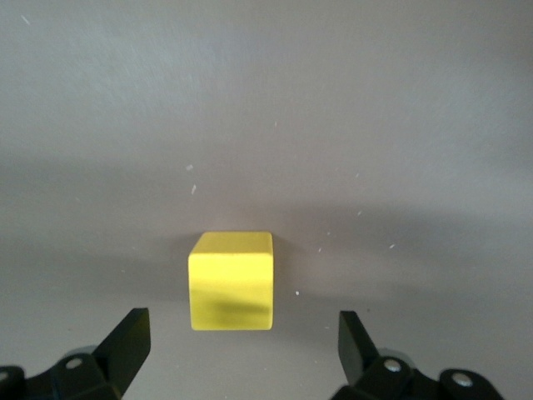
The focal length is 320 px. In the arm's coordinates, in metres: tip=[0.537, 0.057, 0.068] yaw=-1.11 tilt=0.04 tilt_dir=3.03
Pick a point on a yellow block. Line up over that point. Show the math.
Yellow block: at (230, 262)
Going straight down, the gripper lands at: (249, 301)
Offset right in the image ≈ -0.011 m
Offset up in the image ≈ 0.022 m
Image right, in the arm's axes = (cos(yaw), sin(yaw)) = (cos(-1.11), sin(-1.11)) = (0.445, -0.896)
Image up, in the arm's axes = (-sin(yaw), cos(yaw)) = (0.896, 0.445)
Move = offset right × image right + offset up × image up = -0.011 × (0.445, -0.896) + 0.022 × (0.896, 0.445) = (0.015, 0.020) m
Goal = tip + move = (0.537, 0.057) + (0.015, 0.020) = (0.552, 0.077) m
Distance to move = √(0.015² + 0.020²) = 0.025 m
Lined up before moving (within 0.02 m)? 0.025 ≥ 0.02, so no
